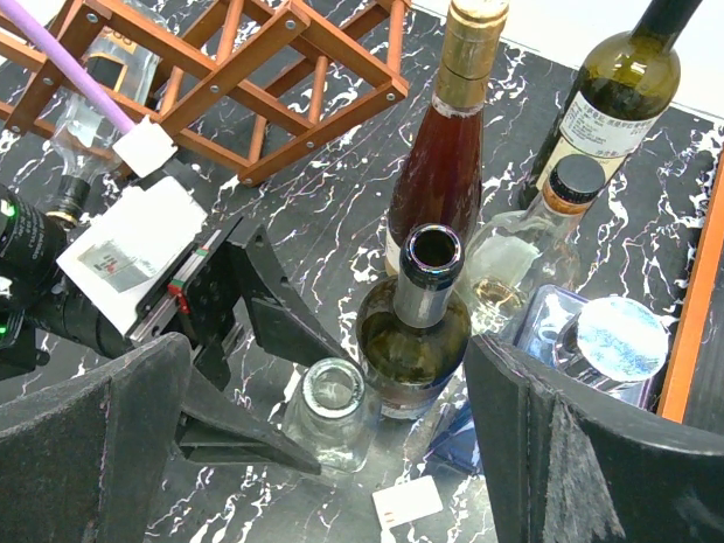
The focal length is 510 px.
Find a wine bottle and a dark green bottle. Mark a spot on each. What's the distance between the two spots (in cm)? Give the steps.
Wine bottle: at (627, 81), depth ~ 37.7 cm
Dark green bottle: at (413, 320), depth ~ 27.6 cm
Gap across the image ~ 24.5 cm
Depth gap = 37.7 - 27.6 = 10.1 cm
Total distance = sqrt(gap across the image**2 + depth gap**2) = sqrt(24.5**2 + 10.1**2) = 26.5 cm
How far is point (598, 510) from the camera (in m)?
0.073
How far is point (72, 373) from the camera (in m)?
0.505
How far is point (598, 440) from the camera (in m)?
0.073
